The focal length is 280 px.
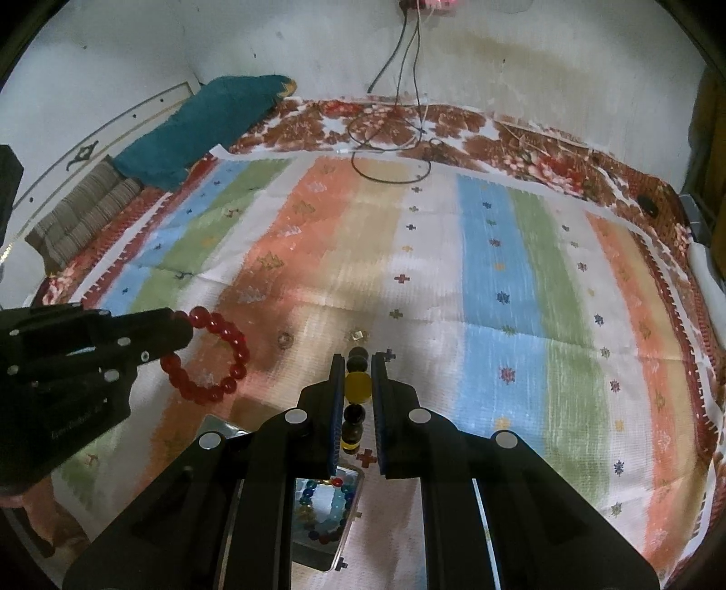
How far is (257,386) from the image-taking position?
0.908 ft

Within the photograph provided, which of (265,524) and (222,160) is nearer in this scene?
(265,524)

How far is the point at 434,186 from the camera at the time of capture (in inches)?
20.23

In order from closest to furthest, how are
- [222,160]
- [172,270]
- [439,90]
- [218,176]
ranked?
1. [172,270]
2. [218,176]
3. [222,160]
4. [439,90]

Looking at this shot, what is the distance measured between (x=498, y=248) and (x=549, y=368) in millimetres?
209

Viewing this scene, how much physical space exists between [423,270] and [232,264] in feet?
0.917

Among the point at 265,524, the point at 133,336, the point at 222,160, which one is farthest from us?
the point at 222,160

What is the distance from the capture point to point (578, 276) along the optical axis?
373 millimetres

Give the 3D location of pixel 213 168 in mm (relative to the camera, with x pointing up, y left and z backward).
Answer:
(340, 395, -608)

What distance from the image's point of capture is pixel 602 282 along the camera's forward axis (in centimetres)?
36.4

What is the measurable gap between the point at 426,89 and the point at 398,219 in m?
0.615

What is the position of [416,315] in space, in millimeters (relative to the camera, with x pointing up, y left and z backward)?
(-22, -65, -331)

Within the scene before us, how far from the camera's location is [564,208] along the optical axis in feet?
1.631

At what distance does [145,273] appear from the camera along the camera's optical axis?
0.386m

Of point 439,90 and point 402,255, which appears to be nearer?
point 402,255

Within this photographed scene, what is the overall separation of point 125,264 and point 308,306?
417 millimetres

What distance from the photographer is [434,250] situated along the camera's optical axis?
0.402 metres

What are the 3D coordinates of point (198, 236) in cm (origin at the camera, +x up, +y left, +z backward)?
(11.0, 29.9, -43.7)

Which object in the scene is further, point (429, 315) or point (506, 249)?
point (506, 249)

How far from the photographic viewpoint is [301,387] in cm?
28.0

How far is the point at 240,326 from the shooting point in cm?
32.1

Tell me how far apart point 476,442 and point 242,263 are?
394 mm

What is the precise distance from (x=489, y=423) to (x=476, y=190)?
45.3cm
